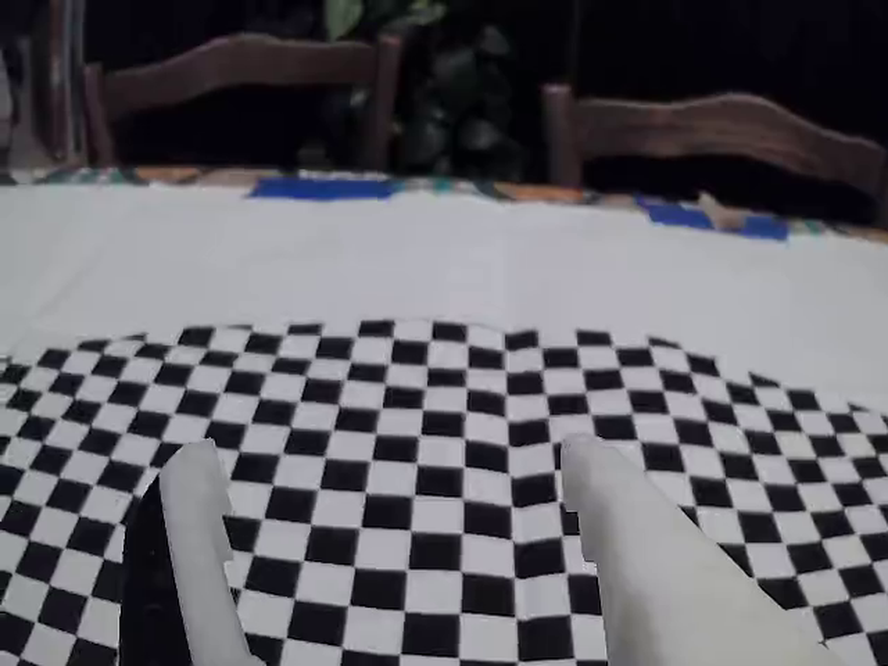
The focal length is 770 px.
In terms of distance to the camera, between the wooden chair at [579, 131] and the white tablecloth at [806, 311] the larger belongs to the wooden chair.
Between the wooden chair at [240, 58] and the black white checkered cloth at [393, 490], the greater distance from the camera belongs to the wooden chair.
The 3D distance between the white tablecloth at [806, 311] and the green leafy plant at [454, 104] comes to 66.5 cm.
